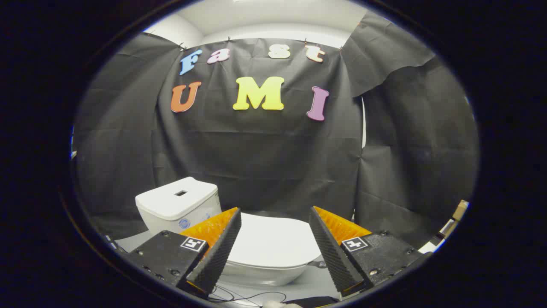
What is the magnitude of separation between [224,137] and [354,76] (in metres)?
1.158

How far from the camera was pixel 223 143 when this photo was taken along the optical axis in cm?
100.9

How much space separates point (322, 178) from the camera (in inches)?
42.54

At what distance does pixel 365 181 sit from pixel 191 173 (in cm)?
144.3

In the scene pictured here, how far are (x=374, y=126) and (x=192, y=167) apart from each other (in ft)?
4.851

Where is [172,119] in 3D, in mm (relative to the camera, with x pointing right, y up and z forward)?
(-942, 373, 915)

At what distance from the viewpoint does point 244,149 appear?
102.6 centimetres

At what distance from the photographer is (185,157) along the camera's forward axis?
1006 millimetres

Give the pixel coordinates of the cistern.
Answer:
[179,205]

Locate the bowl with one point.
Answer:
(273, 273)

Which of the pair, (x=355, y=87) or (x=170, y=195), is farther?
(x=355, y=87)

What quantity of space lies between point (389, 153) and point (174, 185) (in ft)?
3.890

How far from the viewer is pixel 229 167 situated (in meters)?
1.054

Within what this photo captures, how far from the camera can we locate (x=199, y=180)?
41.94 inches

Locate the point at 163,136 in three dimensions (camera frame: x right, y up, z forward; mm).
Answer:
(-1050, 207, 918)

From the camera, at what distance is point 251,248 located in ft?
1.285

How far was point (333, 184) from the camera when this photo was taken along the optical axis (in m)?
1.036

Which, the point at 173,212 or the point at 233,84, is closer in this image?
the point at 173,212

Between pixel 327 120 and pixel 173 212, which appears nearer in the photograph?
pixel 173 212

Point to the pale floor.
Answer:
(311, 282)
